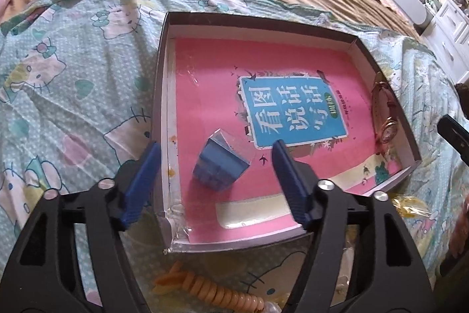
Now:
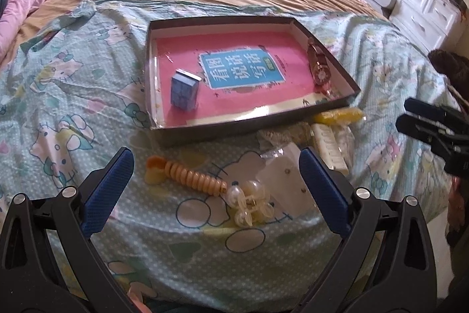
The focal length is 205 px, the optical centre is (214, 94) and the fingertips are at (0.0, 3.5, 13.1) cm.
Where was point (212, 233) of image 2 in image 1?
out of view
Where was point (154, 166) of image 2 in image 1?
[167, 283]
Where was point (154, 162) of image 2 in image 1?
[168, 280]
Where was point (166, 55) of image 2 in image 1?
[189, 71]
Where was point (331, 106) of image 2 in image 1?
[394, 183]
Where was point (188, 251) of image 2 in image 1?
out of view
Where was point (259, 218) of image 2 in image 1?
out of view
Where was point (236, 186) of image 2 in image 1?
[274, 304]
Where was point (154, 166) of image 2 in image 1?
[168, 283]
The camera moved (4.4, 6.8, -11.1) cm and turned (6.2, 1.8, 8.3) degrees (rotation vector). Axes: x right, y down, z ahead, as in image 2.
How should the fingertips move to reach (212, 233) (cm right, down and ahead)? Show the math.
Match in image 1: out of view, so can't triangulate
Estimated depth ≈ 15.4 cm
Right of the camera ≈ -0.2 cm
Down from the camera ≈ 12.5 cm
From the fingertips = (right, down, depth) - fingertips = (-0.2, 12.5, 15.4) - (0.0, 3.5, 13.1) = (-0.2, 9.0, 2.3) cm
Would closing now pinch that exact spot? no
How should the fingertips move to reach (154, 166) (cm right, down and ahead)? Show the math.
Match in image 1: (167, 283)
Lens distortion: too large to triangulate
Estimated depth ≈ 18.5 cm
Right of the camera ≈ -5.9 cm
Down from the camera ≈ 7.0 cm
From the fingertips = (right, down, depth) - fingertips = (-5.9, 7.0, 18.5) - (0.0, 3.5, 13.1) = (-5.9, 3.5, 5.4) cm
Would closing now pinch that exact spot? no
